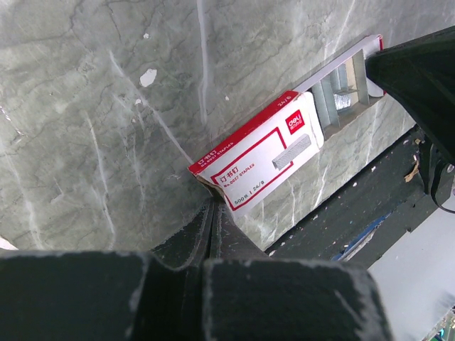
How long does the red-and-white box seen at (247, 166) measure from end to end? Tell me briefly.
Answer: I'd say 6.7 centimeters.
